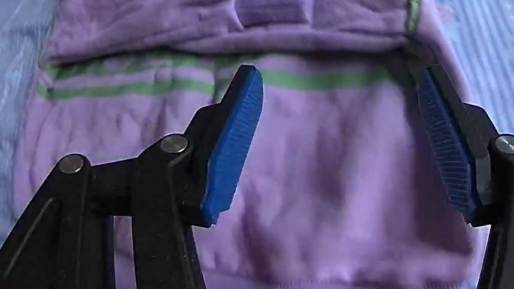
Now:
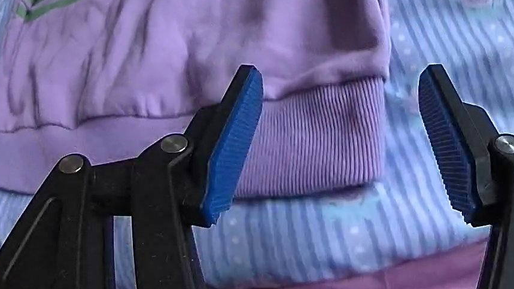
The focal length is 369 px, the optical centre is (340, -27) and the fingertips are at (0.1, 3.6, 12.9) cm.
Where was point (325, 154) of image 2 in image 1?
out of view
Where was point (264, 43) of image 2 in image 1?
[343, 231]
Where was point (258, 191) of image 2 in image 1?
out of view
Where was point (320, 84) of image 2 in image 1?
[403, 284]
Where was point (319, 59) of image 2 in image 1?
[402, 250]
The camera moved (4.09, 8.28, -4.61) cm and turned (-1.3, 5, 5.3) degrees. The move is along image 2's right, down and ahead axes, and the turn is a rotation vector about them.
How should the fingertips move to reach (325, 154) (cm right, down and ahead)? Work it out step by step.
In image 1: out of view, so can't triangulate
Depth by eye ≈ 14.7 cm
Right of the camera ≈ -0.6 cm
Down from the camera ≈ 7.9 cm
Offset = (right, down, depth) - fingertips = (-0.6, 7.9, 14.7) - (0.1, 3.6, 12.9) = (-0.7, 4.3, 1.8) cm
If I closed now, would that point be between the fingertips? no
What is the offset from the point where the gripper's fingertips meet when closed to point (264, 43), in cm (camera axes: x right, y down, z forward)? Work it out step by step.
In image 1: (343, 231)
Lens distortion: too large to triangulate
Depth by eye ≈ 19.7 cm
Right of the camera = (x - centre x) × depth / focal length = (264 - 340) × 19.7 / 369 = -4.1 cm
Down from the camera = (y - centre y) × depth / focal length = (43 - (-27)) × 19.7 / 369 = 3.7 cm
Offset = (right, down, depth) - fingertips = (-4.1, 3.7, 19.7) - (0.1, 3.6, 12.9) = (-4.2, 0.1, 6.8) cm
If I closed now, would that point be between the fingertips? no
